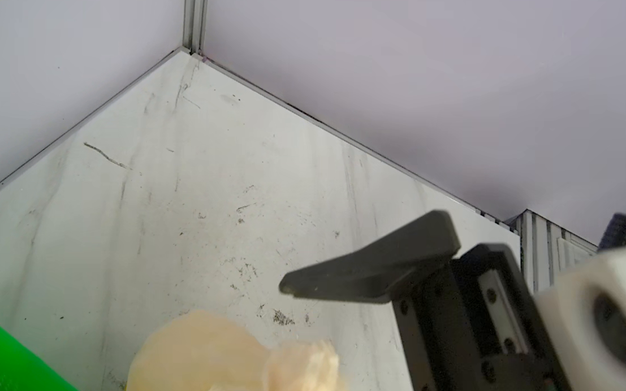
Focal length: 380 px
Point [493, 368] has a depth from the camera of 15.7 cm.
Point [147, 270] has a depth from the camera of 45.7 cm.
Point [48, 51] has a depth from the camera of 45.8 cm.
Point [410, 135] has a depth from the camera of 73.0 cm.
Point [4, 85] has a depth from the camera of 42.0 cm.
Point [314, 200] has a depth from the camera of 60.8 cm.
